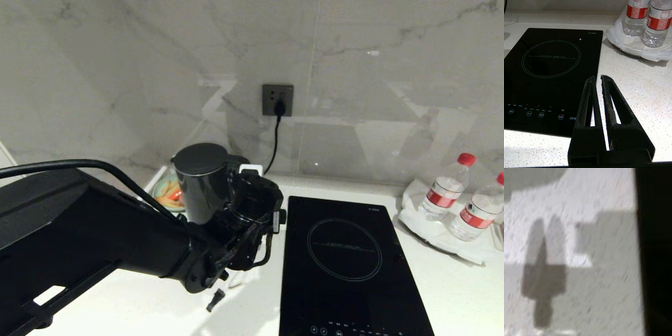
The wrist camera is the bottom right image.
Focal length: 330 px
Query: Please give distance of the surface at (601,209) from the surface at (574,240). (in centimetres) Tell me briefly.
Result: Measured in 3D, the distance from the surface at (601,209) to the surface at (574,240) is 4.3 centimetres.
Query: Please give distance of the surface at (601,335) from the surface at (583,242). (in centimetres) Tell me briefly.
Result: The estimated distance from the surface at (583,242) to the surface at (601,335) is 8.5 centimetres.
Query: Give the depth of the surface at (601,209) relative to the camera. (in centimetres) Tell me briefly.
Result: Seen from the camera, the surface at (601,209) lies at a depth of 32.6 centimetres.
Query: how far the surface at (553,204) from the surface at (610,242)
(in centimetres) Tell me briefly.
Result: The distance of the surface at (553,204) from the surface at (610,242) is about 6.6 centimetres.
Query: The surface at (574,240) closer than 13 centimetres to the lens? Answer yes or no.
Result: no
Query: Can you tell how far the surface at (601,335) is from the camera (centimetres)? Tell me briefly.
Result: The surface at (601,335) is at a depth of 29.3 centimetres.
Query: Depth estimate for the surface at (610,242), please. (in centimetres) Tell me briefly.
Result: The distance from the camera to the surface at (610,242) is 31.8 centimetres.
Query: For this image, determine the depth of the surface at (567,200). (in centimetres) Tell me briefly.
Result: The camera is separated from the surface at (567,200) by 32.4 centimetres.
